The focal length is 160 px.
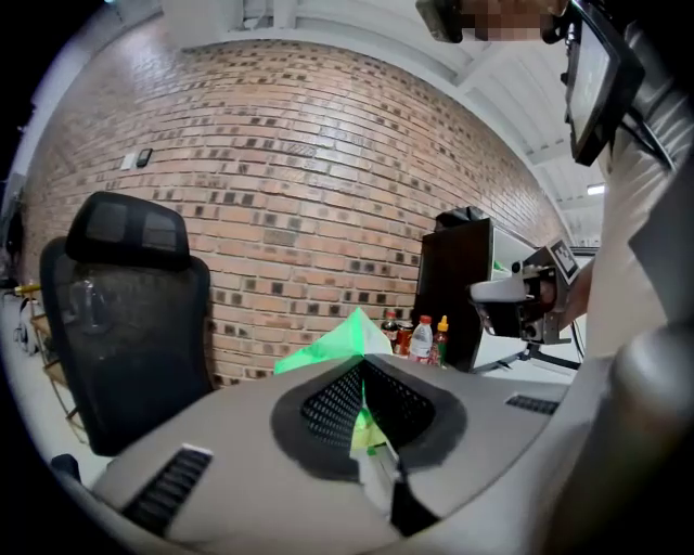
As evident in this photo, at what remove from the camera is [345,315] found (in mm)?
626

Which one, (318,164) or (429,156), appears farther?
(429,156)

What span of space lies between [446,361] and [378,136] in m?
0.963

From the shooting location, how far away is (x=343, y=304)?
0.621 metres

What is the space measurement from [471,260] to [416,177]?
0.490 m

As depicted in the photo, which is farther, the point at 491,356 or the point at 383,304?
the point at 383,304

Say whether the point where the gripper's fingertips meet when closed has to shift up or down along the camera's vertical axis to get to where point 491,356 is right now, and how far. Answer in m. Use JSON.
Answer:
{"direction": "down", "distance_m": 0.218}

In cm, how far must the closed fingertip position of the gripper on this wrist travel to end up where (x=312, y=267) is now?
50.9

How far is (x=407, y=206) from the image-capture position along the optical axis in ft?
2.238

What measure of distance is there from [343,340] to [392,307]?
0.588 meters

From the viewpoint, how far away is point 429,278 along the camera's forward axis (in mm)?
630

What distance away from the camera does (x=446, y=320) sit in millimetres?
473

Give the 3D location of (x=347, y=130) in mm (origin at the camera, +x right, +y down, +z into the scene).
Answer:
(-48, -619, 584)

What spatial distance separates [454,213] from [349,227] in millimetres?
415

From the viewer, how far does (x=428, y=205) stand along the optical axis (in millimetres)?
717

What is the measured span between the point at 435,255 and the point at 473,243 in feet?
0.595

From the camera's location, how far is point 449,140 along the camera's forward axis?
75.8cm

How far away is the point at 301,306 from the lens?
22.70 inches

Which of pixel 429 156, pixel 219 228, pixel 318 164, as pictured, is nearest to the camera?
pixel 219 228

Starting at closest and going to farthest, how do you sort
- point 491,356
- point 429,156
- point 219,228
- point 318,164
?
point 491,356, point 219,228, point 318,164, point 429,156

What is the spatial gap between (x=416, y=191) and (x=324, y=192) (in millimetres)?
421

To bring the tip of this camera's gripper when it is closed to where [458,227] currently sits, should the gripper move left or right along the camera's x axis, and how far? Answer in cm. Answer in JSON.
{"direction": "right", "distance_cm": 33.3}

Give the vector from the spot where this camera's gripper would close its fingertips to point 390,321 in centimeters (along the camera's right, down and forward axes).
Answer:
(10.2, 11.4, 42.9)

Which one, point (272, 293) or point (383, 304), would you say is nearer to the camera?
point (272, 293)

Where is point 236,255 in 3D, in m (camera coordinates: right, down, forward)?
(-0.426, -0.060, 0.498)

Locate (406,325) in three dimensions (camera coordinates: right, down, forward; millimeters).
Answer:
(169, 190, 554)

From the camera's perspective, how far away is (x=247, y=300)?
1.700 feet
